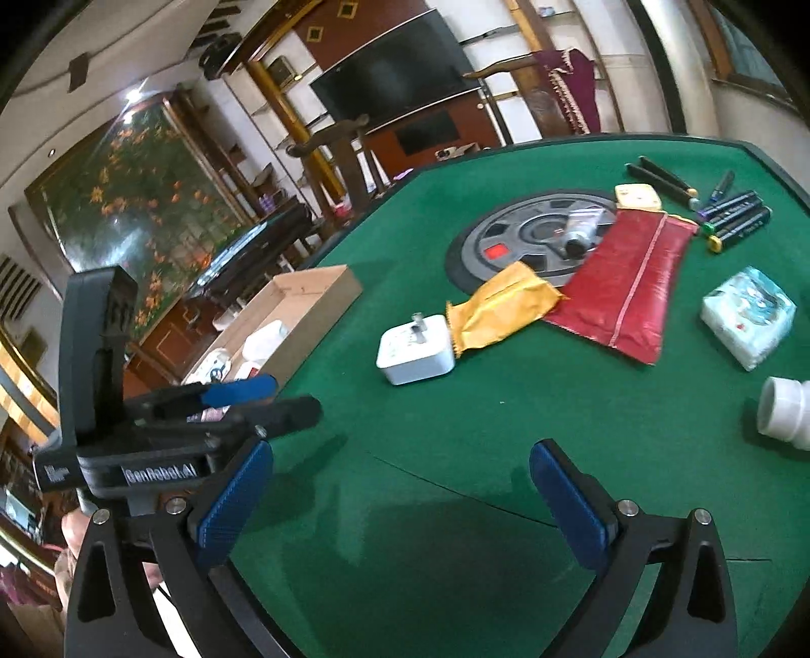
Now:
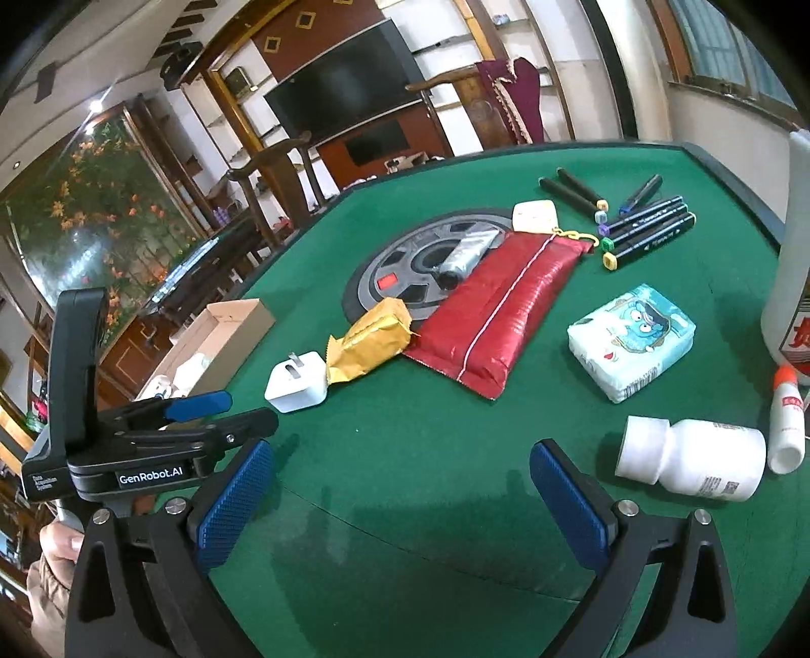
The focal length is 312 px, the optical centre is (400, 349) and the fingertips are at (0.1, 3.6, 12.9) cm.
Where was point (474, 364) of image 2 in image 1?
[626, 330]
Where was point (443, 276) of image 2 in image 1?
[572, 244]
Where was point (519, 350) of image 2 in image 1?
[664, 318]
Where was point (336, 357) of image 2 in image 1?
[471, 320]
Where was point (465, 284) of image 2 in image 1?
[597, 253]
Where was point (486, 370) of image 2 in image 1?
[641, 336]
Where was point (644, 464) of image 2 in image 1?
[786, 421]
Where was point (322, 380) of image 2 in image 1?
[449, 347]
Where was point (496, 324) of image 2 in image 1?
[642, 291]
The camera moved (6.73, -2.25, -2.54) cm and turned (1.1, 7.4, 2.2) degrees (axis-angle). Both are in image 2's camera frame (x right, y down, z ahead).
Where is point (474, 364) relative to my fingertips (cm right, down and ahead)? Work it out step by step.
In image 1: (626, 330)
Lens distortion: too large to triangulate
Depth ~ 18.8 cm
Right of the camera = (x - centre x) * depth / focal length = (474 - 400) * 18.8 / 312 = 4.5 cm
Down from the camera = (y - centre y) * depth / focal length = (364 - 349) * 18.8 / 312 = 0.9 cm
Offset = (right, down, depth) - fingertips = (4.5, 0.9, 18.8) - (0.1, 3.6, 12.9) = (4.4, -2.7, 5.9) cm
If I closed now, would that point be between the fingertips? no
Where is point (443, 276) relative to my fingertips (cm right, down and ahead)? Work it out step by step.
In image 1: (572, 244)
Lens distortion: too large to triangulate
Depth ~ 25.8 cm
Right of the camera ~ 3.7 cm
Down from the camera ~ -6.2 cm
Offset = (right, down, depth) - fingertips = (3.7, -6.2, 25.8) - (0.1, 3.6, 12.9) = (3.6, -9.8, 12.9) cm
If I closed now, would that point be between the fingertips? no
